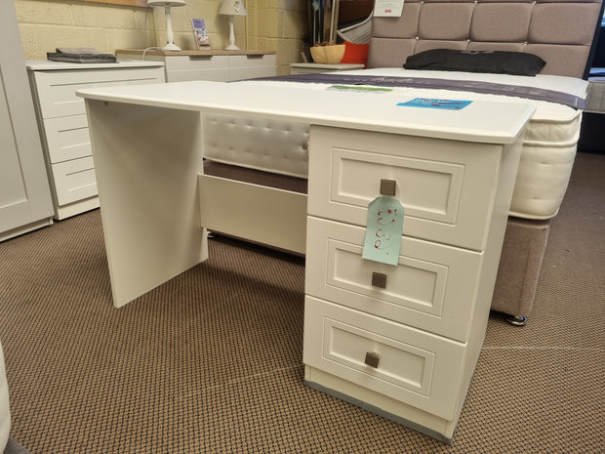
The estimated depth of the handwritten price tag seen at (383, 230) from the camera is 5 ft.
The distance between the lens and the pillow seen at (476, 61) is 11 ft.
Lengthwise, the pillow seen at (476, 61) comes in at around 2 ft.
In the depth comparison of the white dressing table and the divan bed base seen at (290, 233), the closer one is the white dressing table.
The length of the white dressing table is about 3 ft.
